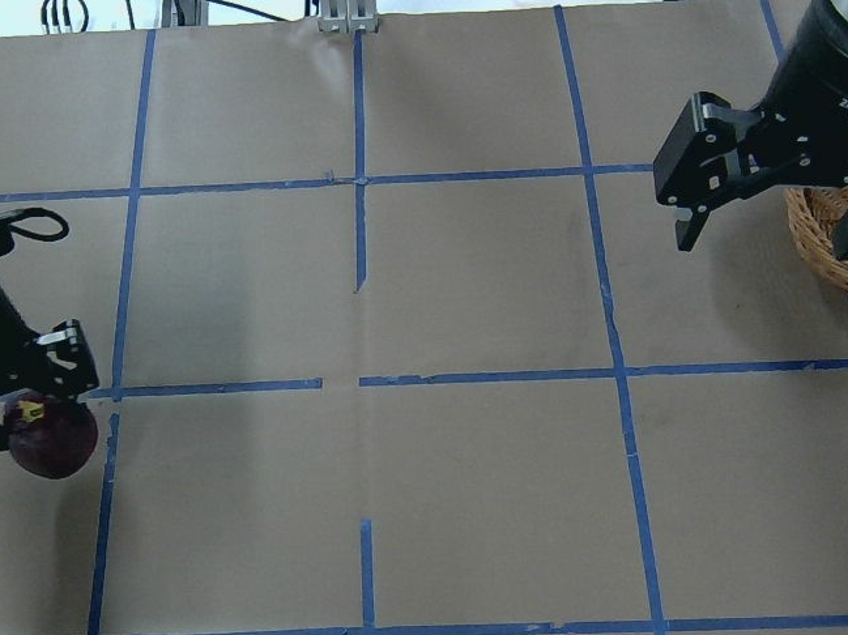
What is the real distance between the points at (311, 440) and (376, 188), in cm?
29.8
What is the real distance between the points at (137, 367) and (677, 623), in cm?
55.2
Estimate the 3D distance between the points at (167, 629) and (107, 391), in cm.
24.4
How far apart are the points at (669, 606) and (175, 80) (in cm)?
77.1
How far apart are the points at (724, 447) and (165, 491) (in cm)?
51.6
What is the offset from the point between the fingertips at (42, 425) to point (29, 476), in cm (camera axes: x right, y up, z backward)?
-4.1, -5.1, -8.8
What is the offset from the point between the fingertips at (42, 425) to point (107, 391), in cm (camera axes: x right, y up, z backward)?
2.4, 3.0, -12.2
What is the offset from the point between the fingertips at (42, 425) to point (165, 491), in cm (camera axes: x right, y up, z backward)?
9.1, -6.4, -7.1
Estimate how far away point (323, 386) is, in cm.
88.4
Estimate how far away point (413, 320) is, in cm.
90.8
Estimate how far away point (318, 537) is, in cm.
82.3
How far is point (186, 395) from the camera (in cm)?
89.0
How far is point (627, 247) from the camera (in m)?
0.934
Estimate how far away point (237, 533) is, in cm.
83.1
